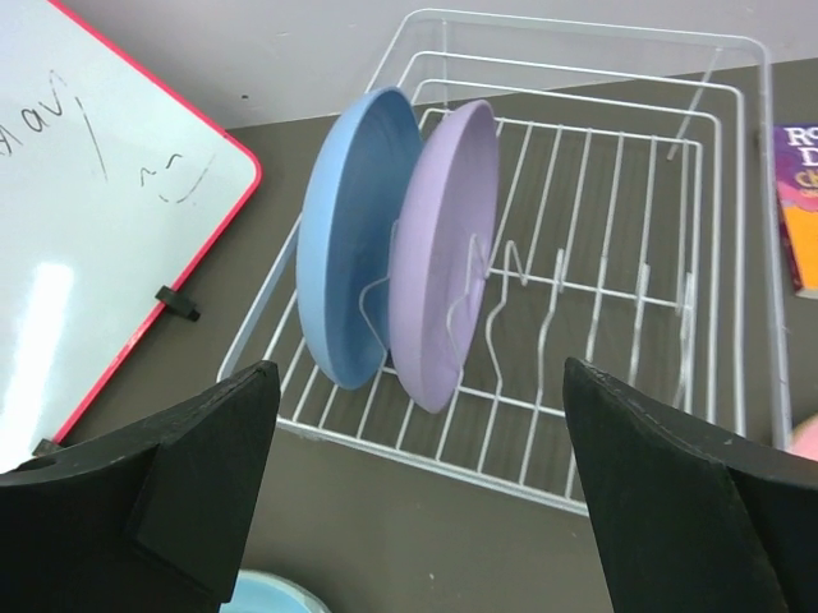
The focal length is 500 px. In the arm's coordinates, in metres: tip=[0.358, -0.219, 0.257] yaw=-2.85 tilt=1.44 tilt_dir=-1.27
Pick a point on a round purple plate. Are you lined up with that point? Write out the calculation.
Round purple plate: at (424, 277)
Going straight down, the gripper lands at: (440, 516)
Gap right in the image ≈ -0.001 m
Gap up in the image ≈ 0.079 m
Image right, in the arm's axes = (cos(yaw), sin(yaw)) = (cos(-2.85), sin(-2.85)) = (-0.958, -0.287)
Image up, in the arm's axes = (-sin(yaw), cos(yaw)) = (0.287, -0.958)
Move = gap right · image right + gap up · image up = -0.001 · (-0.958, -0.287) + 0.079 · (0.287, -0.958) = (0.024, -0.075) m
Goal = tip + move = (0.358, -0.219) + (0.024, -0.075) = (0.382, -0.294) m
Length of the move = √(0.024² + (-0.075)²) = 0.079 m
Lined up (within 0.02 m)? 0.079 ≥ 0.02, so no
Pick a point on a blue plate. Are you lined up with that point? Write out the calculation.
Blue plate: at (364, 165)
Going straight down, the gripper lands at: (440, 516)
Gap right in the image ≈ -0.043 m
Gap up in the image ≈ 0.195 m
Image right, in the arm's axes = (cos(yaw), sin(yaw)) = (cos(-2.85), sin(-2.85)) = (-0.958, -0.287)
Image up, in the arm's axes = (-sin(yaw), cos(yaw)) = (0.287, -0.958)
Move = gap right · image right + gap up · image up = -0.043 · (-0.958, -0.287) + 0.195 · (0.287, -0.958) = (0.097, -0.174) m
Goal = tip + move = (0.358, -0.219) + (0.097, -0.174) = (0.455, -0.393) m
Length of the move = √(0.097² + (-0.174)²) = 0.199 m
Lined up (within 0.02 m)? 0.199 ≥ 0.02, so no
